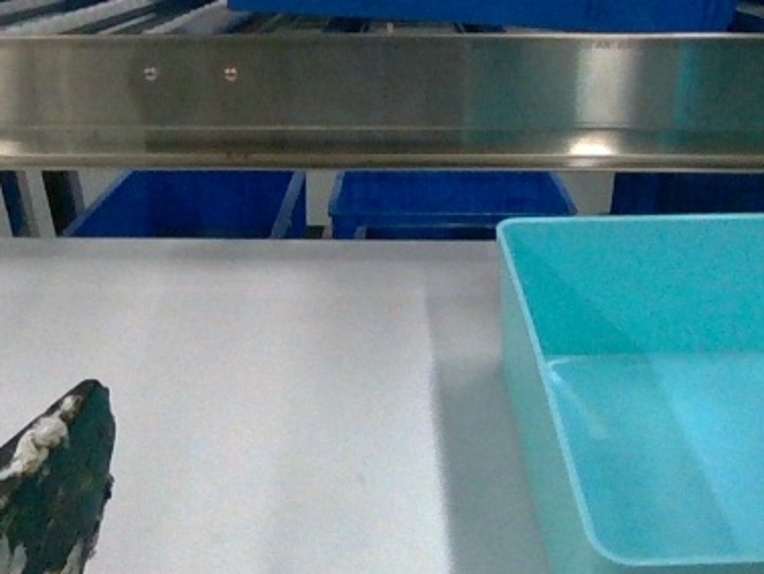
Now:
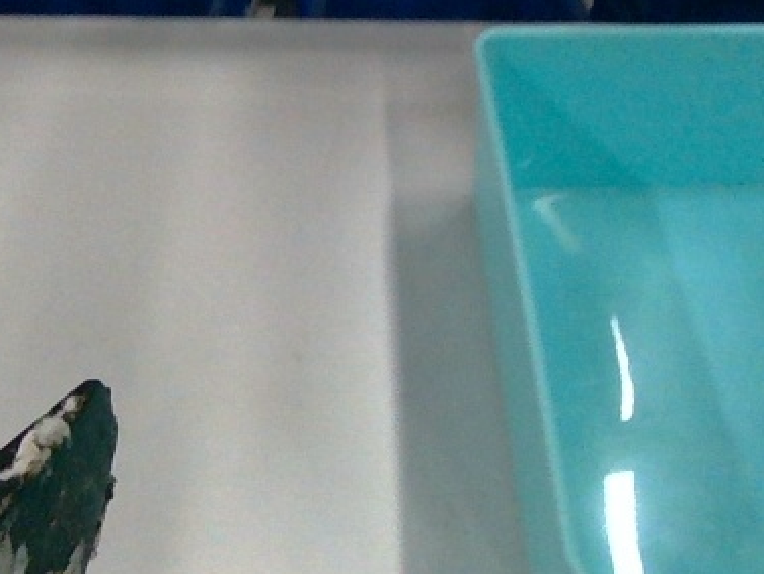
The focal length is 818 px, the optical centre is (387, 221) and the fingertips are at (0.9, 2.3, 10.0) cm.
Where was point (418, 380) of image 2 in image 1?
[464, 497]
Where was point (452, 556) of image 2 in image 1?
out of view
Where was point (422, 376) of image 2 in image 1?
[467, 494]
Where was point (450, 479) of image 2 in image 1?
[495, 570]
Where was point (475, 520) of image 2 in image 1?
out of view
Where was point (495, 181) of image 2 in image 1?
[523, 333]
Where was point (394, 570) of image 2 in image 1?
out of view
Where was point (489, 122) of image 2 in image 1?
[514, 288]
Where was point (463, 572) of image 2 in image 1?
out of view
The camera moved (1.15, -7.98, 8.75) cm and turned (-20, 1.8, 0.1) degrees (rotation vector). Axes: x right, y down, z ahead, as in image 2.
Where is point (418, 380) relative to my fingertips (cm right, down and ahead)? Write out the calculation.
In image 1: (464, 497)
Lens distortion: small
With the camera's turn undone = (464, 497) rotated by (20, -1.8, -0.1) degrees = (435, 201)
Disparity in y = 201 - 380 = -179 px
Pixels from centre = 201 - 221 = -20 px
Depth = (focal length * move down - pixels from centre * move ahead) / disparity = (818 * (-7.98) - (-20) * 8.75) / (-179) = (-6527.64 - (-175)) / (-179) = -6352.64 / (-179) = 35.5 cm
Right of the camera = (x - centre x) * depth / focal length = (418 - 387) * 35.5 / 818 = 1.3 cm
Down from the camera = (y - centre y) * depth / focal length = (380 - 221) * 35.5 / 818 = 6.9 cm
From the fingertips = (right, down, depth) - fingertips = (1.3, 6.9, 35.5) - (0.9, 2.3, 10.0) = (0.4, 4.6, 25.5) cm
If I closed now, would that point be between the fingertips? no
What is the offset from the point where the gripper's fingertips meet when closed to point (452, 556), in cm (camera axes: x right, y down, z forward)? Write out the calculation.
In image 1: out of view, so can't triangulate
Estimated depth: about 30.5 cm
Right of the camera = (x - centre x) * depth / focal length = (452 - 387) * 30.5 / 818 = 2.4 cm
Down from the camera = (y - centre y) * depth / focal length = (556 - 221) * 30.5 / 818 = 12.5 cm
From the fingertips = (right, down, depth) - fingertips = (2.4, 12.5, 30.5) - (0.9, 2.3, 10.0) = (1.5, 10.2, 20.5) cm
If I closed now, would that point be between the fingertips? no
